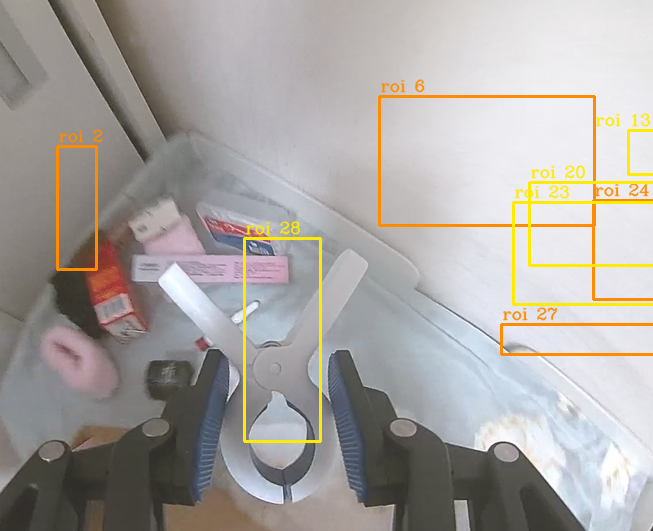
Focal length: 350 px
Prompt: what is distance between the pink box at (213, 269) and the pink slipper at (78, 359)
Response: roughly 161 mm

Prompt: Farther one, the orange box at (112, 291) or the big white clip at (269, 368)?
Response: the orange box

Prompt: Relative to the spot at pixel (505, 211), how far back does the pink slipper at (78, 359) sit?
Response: roughly 77 mm

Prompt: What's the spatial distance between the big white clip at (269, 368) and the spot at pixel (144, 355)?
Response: roughly 245 mm

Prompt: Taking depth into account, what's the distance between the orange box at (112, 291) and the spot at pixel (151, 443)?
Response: roughly 284 mm

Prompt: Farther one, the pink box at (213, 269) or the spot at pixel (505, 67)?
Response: the pink box at (213, 269)

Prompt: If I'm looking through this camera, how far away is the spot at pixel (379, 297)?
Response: roughly 314 mm

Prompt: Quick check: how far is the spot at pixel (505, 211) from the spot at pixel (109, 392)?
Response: roughly 355 mm

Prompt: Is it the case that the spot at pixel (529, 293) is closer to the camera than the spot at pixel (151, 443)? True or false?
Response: false

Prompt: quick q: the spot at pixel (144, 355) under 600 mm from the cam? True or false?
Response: true

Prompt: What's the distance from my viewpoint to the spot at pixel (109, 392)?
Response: roughly 274 mm

